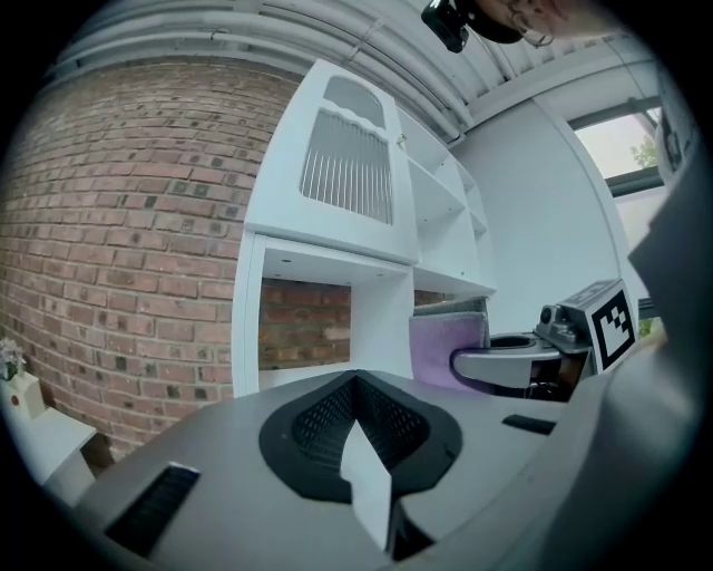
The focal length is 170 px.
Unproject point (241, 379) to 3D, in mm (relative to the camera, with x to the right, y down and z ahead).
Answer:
(-136, 111, 160)

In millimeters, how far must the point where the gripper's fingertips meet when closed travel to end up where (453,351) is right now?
100

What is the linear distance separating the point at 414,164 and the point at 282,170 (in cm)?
39.5

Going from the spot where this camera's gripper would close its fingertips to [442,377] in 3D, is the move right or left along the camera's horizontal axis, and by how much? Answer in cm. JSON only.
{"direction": "right", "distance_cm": 8.5}

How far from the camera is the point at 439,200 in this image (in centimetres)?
56.8

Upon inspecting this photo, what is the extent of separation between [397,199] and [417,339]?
0.276 metres

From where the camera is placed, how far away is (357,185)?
0.914ft

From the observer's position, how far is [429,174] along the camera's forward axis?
0.452 metres

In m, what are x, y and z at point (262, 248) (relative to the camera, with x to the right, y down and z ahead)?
(-0.119, -0.046, 0.192)

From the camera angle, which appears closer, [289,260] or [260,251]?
[260,251]

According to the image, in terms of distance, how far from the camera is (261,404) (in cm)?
6.1

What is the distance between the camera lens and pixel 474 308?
144mm

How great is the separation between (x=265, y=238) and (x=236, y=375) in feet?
0.562

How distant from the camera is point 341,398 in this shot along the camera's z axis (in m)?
0.085

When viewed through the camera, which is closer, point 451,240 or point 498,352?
point 498,352

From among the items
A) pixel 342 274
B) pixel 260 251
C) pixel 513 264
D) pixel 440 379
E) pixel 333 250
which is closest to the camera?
pixel 440 379

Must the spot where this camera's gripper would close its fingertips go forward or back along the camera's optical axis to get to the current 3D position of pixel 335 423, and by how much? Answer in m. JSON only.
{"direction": "back", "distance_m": 0.032}

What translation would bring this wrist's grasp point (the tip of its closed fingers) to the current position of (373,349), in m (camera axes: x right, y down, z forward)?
(0.033, 0.105, 0.287)

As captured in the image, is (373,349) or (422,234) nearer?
(373,349)

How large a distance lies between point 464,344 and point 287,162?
1.057 feet

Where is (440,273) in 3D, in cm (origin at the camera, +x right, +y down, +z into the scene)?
(21.1, -2.9, 40.0)

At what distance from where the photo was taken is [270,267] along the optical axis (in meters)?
0.283

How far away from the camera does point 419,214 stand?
0.677m

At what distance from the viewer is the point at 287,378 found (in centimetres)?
33.1

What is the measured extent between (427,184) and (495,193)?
0.943 meters

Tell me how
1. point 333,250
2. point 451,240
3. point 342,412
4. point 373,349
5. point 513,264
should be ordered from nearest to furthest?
point 342,412
point 333,250
point 373,349
point 451,240
point 513,264

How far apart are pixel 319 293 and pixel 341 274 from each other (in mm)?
222
